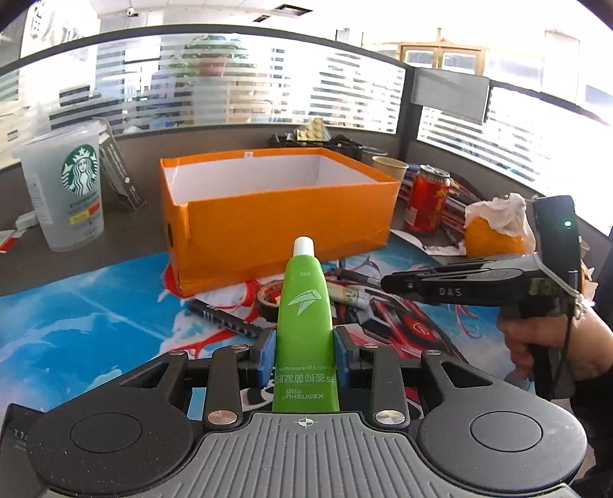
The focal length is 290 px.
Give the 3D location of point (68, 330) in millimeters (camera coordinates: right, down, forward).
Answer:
(-249, 68, 214)

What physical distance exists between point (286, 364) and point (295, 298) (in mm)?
44

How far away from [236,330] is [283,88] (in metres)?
0.531

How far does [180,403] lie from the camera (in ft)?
0.239

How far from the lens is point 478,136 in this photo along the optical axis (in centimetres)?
55.7

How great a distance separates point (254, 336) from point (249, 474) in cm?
20.9

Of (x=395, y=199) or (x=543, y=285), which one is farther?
(x=395, y=199)

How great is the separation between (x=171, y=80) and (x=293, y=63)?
0.264 meters

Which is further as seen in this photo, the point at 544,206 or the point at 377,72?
the point at 377,72

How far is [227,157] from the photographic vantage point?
1.366 feet

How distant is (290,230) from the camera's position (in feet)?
1.010

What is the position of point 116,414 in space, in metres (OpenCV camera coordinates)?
(-0.048, 0.038, 0.052)

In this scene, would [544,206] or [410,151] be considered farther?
[410,151]

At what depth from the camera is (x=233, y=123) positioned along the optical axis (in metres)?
0.537

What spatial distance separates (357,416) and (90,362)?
0.253 meters

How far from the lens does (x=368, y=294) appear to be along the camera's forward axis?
32.8 centimetres

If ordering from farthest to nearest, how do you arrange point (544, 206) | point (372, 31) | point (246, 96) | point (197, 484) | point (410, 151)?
1. point (372, 31)
2. point (410, 151)
3. point (246, 96)
4. point (544, 206)
5. point (197, 484)

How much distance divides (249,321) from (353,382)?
18.8 cm

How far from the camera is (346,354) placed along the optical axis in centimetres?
10.7

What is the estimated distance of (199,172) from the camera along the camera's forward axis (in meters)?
0.404

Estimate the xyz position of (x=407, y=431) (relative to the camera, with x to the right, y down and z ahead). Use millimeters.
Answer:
(24, 40, 57)

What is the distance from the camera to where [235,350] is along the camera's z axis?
0.098 m

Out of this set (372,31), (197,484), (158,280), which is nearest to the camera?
(197,484)
